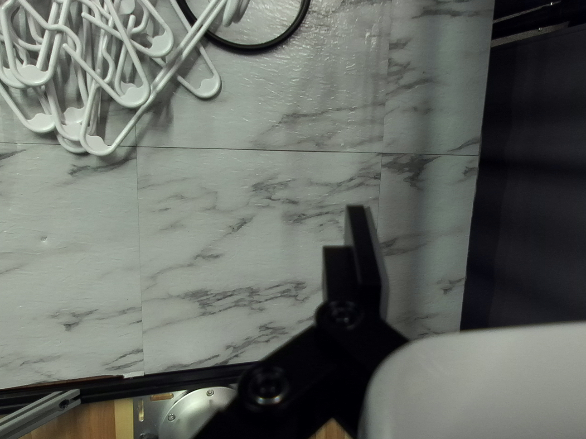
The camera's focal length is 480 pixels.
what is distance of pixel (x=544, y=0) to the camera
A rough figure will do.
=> Close to 72 centimetres.
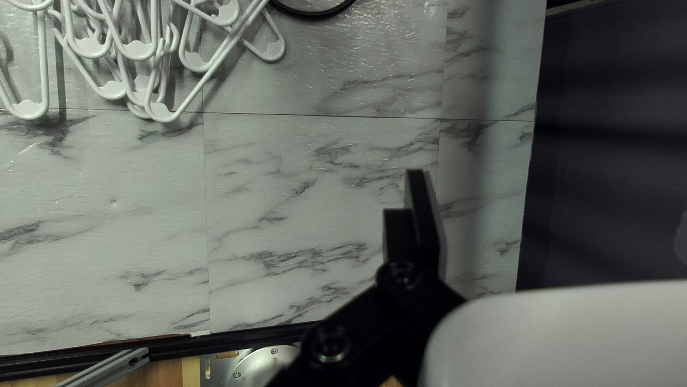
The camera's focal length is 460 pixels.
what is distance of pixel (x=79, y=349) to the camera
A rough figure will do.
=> Close to 56 centimetres.
